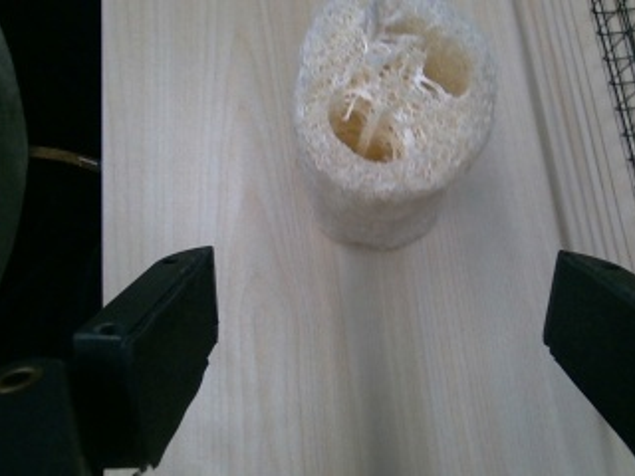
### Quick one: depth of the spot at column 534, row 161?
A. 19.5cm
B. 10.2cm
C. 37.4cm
A

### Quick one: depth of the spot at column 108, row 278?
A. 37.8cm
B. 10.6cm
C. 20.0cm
C

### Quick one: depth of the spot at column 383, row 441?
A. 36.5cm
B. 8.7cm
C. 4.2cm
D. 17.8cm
D

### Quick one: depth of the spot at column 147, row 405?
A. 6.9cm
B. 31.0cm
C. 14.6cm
A

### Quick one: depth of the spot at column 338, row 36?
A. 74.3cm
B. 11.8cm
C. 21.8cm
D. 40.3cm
B

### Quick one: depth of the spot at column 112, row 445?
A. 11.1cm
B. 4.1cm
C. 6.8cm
C

